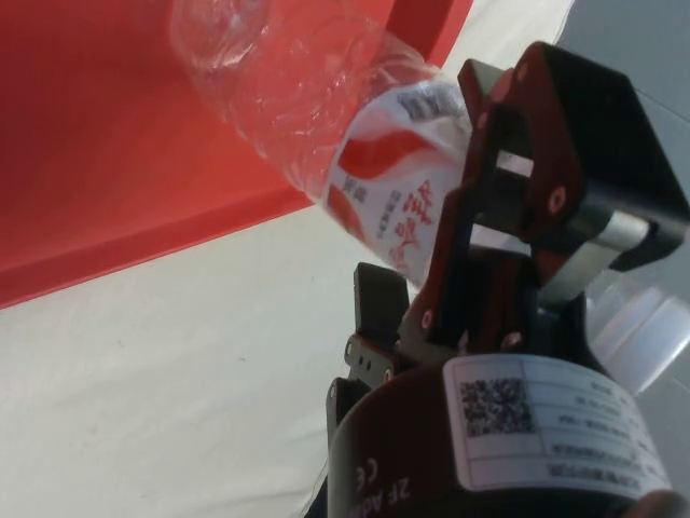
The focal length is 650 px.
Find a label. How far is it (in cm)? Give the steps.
Location: (399, 162)
Opposite edges: (369, 246), (431, 80)
Size in the image = sqrt((431 - 369)^2 + (246 - 80)^2) = 177 px
Real size: about 6.0 cm
Distance = focal length * real size / size in the image = 650 * 6.0 / 177 = 22.0 cm
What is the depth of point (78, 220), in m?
0.311
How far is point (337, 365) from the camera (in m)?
0.721
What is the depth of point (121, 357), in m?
0.415
